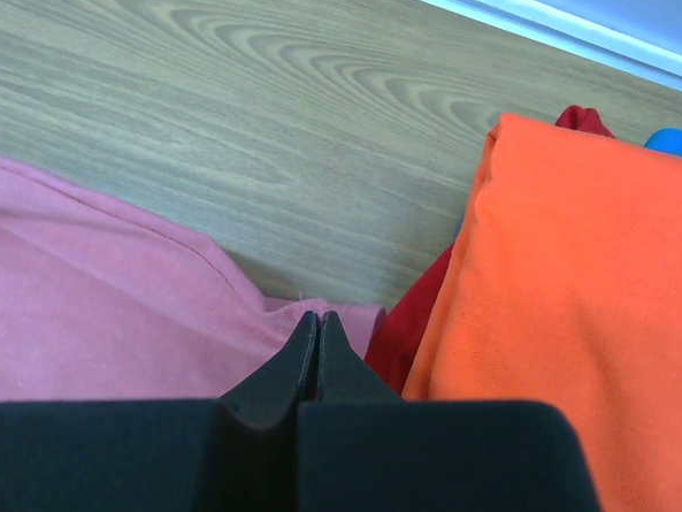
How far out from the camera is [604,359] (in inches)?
5.10

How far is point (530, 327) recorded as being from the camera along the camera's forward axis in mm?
134

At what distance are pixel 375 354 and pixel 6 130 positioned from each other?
0.249 metres

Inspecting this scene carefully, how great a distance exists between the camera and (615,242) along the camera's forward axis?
0.141 m

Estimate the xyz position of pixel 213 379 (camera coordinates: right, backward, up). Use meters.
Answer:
(-0.071, -0.249, -0.068)

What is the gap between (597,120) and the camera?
0.637ft

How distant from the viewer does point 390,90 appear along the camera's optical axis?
10.72 inches

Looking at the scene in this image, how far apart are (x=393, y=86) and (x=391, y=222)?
3.30 inches

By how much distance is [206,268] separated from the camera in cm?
24.5

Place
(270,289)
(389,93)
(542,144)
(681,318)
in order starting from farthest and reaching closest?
(389,93) → (270,289) → (542,144) → (681,318)

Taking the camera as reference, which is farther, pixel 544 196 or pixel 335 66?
pixel 335 66

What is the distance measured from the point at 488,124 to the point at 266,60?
13.9 centimetres

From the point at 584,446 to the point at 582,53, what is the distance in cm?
25.5

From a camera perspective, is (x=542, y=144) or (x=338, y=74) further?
(x=338, y=74)

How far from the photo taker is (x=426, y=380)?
13.4 centimetres

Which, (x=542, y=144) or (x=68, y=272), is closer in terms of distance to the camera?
(x=542, y=144)

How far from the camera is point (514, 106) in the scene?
273 mm

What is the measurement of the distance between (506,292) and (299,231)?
0.143 meters

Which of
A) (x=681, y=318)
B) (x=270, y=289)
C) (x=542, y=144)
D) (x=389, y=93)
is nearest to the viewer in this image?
(x=681, y=318)

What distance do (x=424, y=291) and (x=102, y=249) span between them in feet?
0.596

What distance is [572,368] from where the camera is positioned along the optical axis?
0.424 ft

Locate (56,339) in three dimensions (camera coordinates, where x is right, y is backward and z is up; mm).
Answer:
(-157, -246, -47)

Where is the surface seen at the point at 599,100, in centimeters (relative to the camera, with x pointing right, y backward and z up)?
(15.8, -27.6, 9.5)
